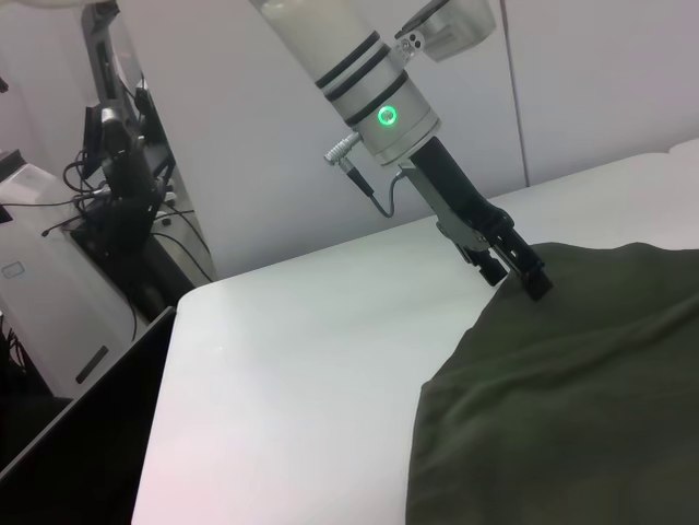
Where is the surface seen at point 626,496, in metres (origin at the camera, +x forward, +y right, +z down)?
(0.349, 0.141, 0.121)

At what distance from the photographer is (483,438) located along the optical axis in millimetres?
414

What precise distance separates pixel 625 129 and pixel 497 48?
190mm

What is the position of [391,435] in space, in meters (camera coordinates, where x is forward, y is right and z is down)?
(0.443, 0.024, 0.114)

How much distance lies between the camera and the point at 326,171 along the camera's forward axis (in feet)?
2.497

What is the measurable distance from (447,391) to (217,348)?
24.7 cm

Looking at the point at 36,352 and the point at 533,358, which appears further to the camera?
the point at 36,352

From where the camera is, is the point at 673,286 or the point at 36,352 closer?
the point at 673,286

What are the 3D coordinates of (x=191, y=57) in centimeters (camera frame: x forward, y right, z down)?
(69.6, -17.1, -21.6)

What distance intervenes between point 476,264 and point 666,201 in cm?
21.9

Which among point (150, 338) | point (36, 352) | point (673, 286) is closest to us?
point (673, 286)

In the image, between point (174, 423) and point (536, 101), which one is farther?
point (536, 101)

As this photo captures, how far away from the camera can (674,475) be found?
0.352 meters

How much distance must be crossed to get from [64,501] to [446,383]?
0.345m

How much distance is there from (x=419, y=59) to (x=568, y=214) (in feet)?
0.766

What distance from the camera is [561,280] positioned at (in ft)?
1.846

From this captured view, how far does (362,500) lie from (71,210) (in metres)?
1.413

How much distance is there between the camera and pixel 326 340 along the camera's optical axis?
57.9 centimetres

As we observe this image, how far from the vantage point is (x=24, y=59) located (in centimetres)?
245.6

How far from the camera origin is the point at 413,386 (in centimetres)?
48.6

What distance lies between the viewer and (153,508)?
0.440m

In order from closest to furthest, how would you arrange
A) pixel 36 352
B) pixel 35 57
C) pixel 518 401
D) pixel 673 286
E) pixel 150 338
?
pixel 518 401 < pixel 673 286 < pixel 150 338 < pixel 36 352 < pixel 35 57

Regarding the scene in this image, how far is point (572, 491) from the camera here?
361 millimetres
